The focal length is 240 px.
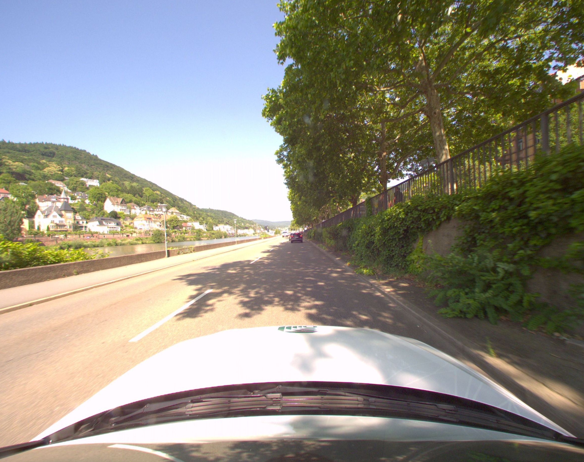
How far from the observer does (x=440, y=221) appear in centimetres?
553

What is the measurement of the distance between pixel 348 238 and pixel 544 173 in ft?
38.2

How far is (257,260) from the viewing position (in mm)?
13878

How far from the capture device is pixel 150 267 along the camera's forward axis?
13.2m

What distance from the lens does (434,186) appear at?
604cm

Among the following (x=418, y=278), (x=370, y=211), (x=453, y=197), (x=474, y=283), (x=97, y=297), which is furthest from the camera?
(x=370, y=211)

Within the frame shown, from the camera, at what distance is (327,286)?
683 centimetres

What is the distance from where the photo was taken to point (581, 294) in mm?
2390

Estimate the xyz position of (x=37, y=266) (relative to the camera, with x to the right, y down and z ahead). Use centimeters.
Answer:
(-1085, 150, 1037)

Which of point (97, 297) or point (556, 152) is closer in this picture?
point (556, 152)

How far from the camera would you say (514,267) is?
340 centimetres

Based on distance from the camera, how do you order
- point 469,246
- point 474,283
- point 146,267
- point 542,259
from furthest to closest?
point 146,267, point 469,246, point 474,283, point 542,259

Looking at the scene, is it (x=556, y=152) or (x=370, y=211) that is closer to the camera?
(x=556, y=152)

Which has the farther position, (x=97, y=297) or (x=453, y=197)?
(x=97, y=297)

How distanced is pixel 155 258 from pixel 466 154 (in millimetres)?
18093

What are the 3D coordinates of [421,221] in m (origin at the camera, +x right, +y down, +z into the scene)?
(3.12, -0.23, 5.80)

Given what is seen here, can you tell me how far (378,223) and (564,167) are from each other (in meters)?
4.91

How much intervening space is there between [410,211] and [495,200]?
256cm

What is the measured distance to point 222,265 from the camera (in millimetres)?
12335

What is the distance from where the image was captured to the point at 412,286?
5825 millimetres

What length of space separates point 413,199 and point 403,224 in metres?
0.65

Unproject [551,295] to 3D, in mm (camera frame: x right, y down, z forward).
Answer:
(3218, 788, 2963)

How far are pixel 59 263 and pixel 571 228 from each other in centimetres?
1590
